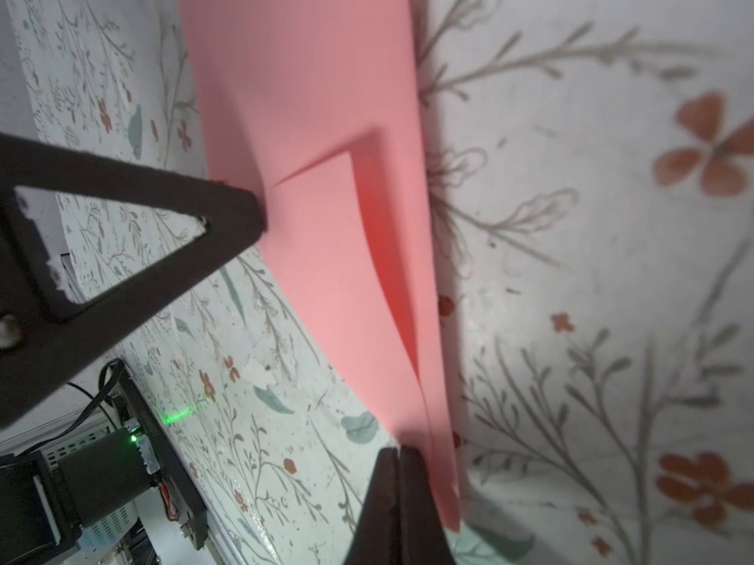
the pink paper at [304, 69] L-R distance from jaws - left: 23 mm
the pink paper forward separation from fingertips along the tool axis - 33 mm
Up/down to aim the fingers at the pink paper (camera frame) - up
